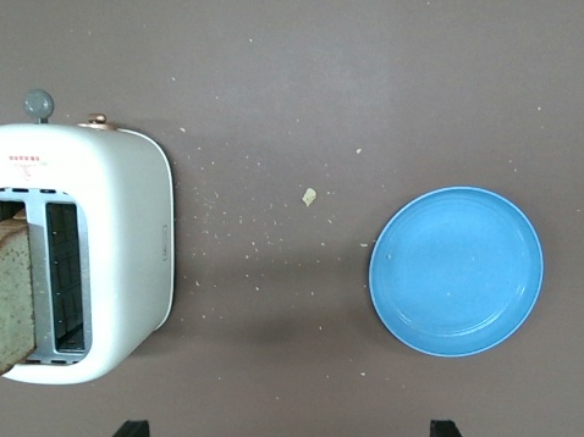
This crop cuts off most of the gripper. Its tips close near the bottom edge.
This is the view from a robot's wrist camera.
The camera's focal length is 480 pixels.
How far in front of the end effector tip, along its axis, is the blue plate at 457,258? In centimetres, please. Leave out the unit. 39.0
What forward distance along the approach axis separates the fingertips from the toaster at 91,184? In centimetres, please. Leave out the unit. 22.0
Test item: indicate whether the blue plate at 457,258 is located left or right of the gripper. right
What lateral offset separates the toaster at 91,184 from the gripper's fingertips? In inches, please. 6.8 to the left
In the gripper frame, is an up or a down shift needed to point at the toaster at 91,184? up
